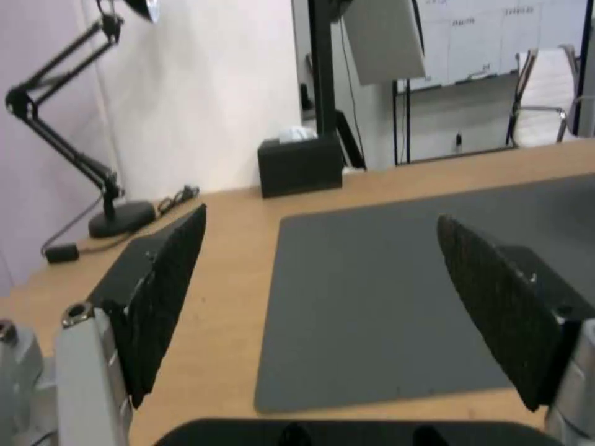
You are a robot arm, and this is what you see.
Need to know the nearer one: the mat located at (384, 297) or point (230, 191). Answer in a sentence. The nearer one is the mat located at (384, 297).
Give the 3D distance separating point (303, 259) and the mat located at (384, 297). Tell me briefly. Roughly 14.2cm in a straight line.
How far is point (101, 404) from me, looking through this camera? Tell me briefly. About 5.7cm from the camera.
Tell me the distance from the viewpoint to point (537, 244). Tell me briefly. 40.2cm.
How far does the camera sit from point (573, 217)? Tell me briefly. Approximately 45.1cm.
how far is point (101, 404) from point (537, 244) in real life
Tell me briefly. About 50.0cm apart.
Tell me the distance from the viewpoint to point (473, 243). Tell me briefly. About 10.0cm from the camera.
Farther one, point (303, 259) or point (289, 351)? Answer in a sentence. I'd go with point (303, 259).
